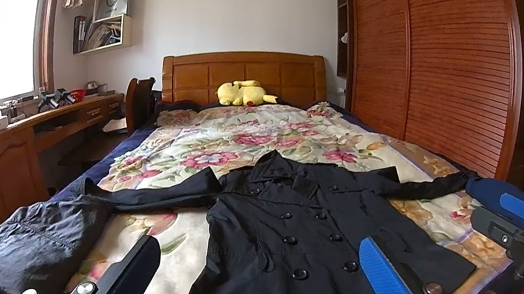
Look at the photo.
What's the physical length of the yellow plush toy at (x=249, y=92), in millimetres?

373 millimetres

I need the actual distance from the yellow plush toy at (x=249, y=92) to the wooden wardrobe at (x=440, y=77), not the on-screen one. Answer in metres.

1.347 metres

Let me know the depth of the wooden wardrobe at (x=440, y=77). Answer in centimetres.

82.1 centimetres

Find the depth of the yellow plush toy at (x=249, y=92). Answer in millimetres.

1776 millimetres

